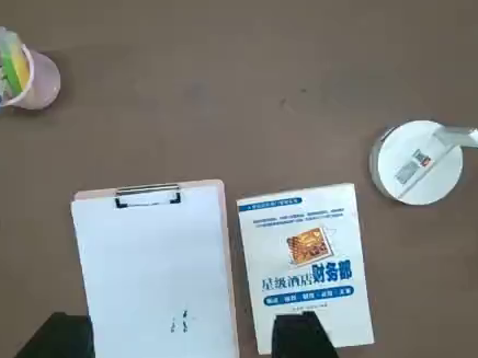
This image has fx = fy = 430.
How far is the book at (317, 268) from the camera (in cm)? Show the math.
Physical span ≈ 16.9 cm
Endpoints: (247, 277), (363, 263)
Span in the image = √((363 − 247)² + (277 − 263)²) = 117 px
Distance = focal length × physical span / span in the image = 430 × 16.9 / 117 = 62.1 cm
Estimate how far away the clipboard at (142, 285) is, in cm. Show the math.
Physical span ≈ 22.2 cm
Endpoints: (85, 291), (230, 277)
Span in the image = √((230 − 85)² + (291 − 277)²) = 146 px
Distance = focal length × physical span / span in the image = 430 × 22.2 / 146 = 65.4 cm
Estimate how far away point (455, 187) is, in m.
0.615
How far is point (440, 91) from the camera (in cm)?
60.1
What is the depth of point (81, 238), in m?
0.634
